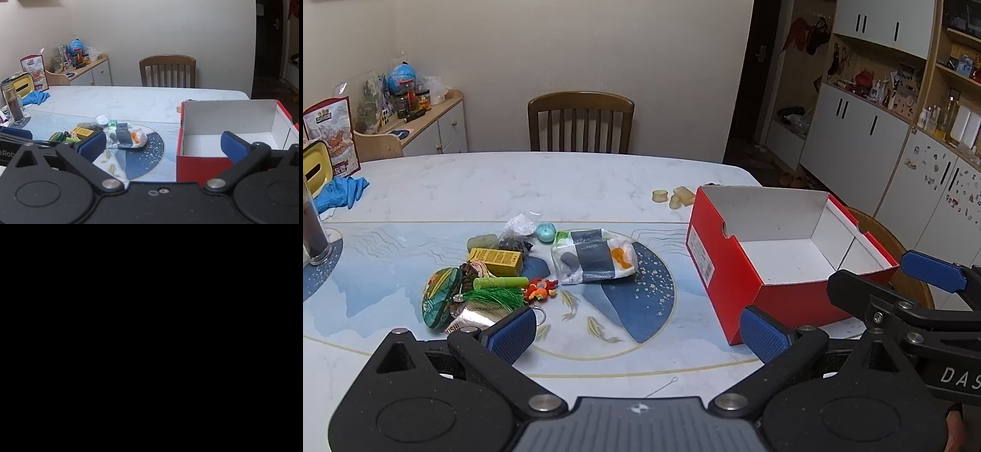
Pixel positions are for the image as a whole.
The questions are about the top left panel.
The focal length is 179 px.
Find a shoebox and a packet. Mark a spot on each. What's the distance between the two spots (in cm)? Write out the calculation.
Shoebox: at (226, 119), depth ~ 48.0 cm
Packet: at (126, 138), depth ~ 47.1 cm
Difference in the image plane ~ 28.3 cm
Depth difference = 48.0 - 47.1 = 0.9 cm
Total distance = sqrt(difference in the image plane**2 + depth difference**2) = sqrt(28.3**2 + 0.9**2) = 28.3 cm
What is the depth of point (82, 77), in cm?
117.0
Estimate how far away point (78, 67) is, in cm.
127.0
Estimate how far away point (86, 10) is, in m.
1.423
